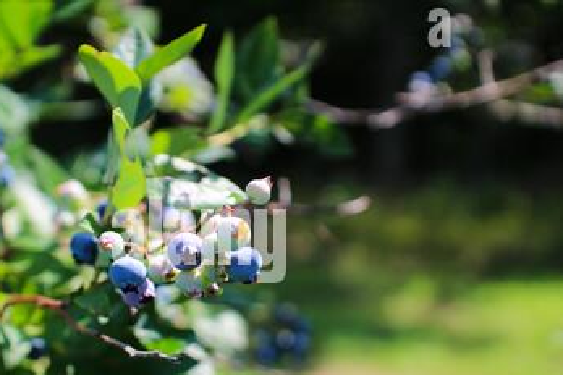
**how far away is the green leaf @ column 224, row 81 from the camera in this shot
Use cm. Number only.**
57

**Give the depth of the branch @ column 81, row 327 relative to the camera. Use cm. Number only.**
49

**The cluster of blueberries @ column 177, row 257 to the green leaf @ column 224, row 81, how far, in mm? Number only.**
154

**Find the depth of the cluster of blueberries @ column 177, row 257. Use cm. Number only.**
43

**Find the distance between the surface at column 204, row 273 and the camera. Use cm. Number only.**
44

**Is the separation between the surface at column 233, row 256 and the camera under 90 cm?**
yes

